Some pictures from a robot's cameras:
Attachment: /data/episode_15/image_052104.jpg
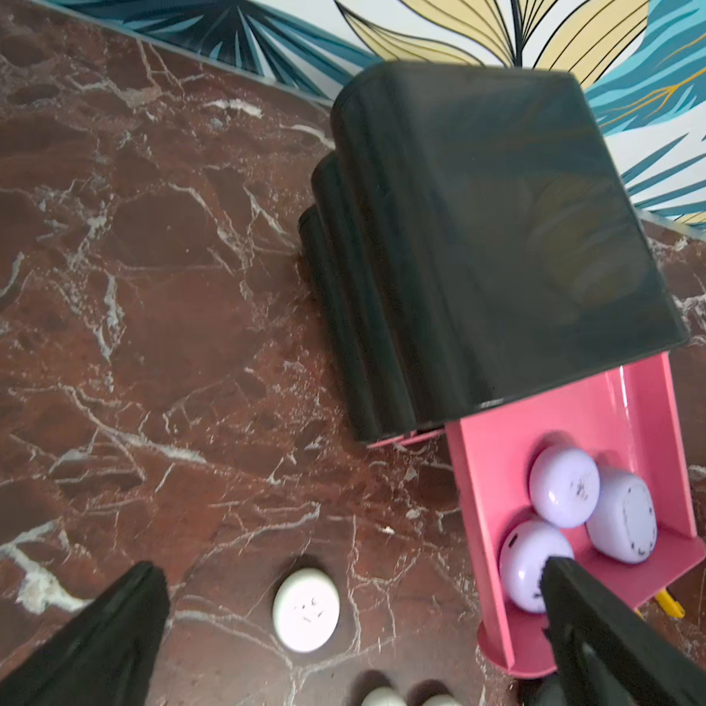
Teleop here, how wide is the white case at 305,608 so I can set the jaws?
0.049 meters
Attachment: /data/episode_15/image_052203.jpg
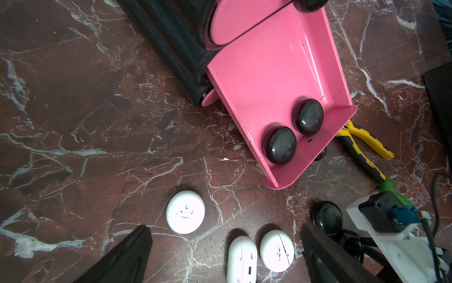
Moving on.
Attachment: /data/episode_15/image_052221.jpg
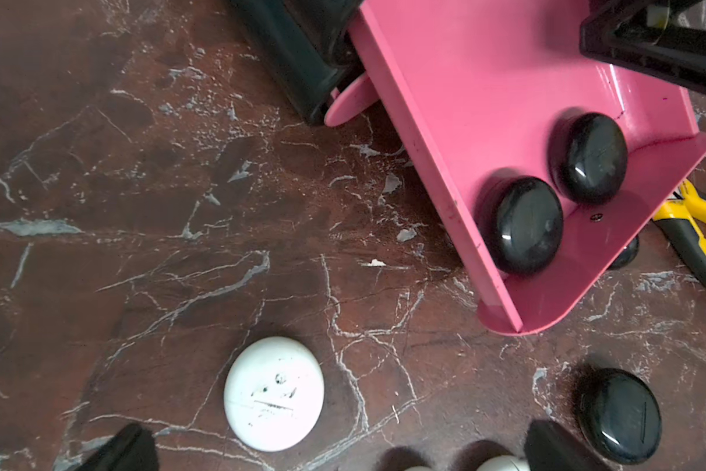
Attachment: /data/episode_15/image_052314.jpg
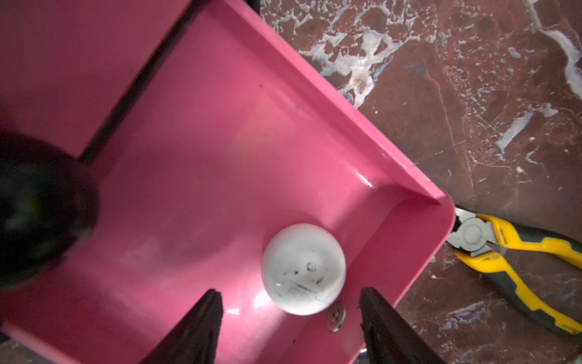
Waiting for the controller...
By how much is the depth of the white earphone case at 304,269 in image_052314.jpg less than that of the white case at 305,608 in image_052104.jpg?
0.176 meters
